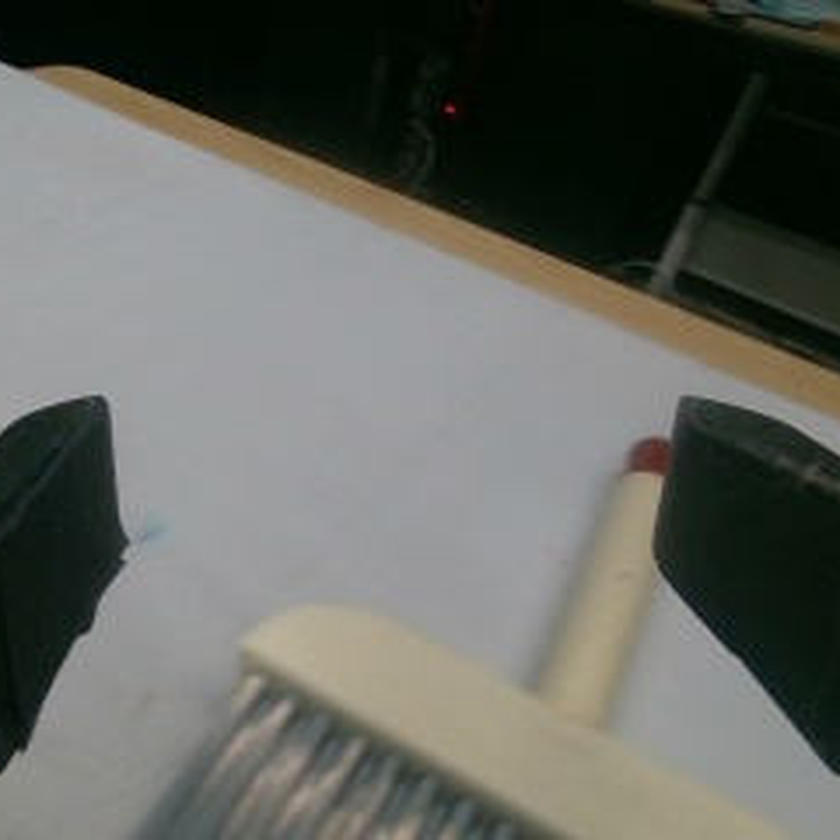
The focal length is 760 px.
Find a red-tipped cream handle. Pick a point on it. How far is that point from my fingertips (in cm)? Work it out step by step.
Where the fingertips would meet: pixel (387, 464), depth ≈ 11.2 cm
Red-tipped cream handle: pixel (582, 666), depth ≈ 22.9 cm
Forward = object depth − fingertip depth = 22.9 − 11.2 = 11.7 cm
Right of the fingertips ≈ 6.8 cm
Down from the fingertips ≈ 6.8 cm
Straight-line distance = √(forward² + right² + down²) = √(11.7² + 6.8² + 6.8²) = 15.1 cm
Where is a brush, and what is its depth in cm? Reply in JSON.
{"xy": [383, 743], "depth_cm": 18.5}
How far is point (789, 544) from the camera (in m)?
0.077
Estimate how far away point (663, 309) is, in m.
0.472
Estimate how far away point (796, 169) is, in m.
1.411
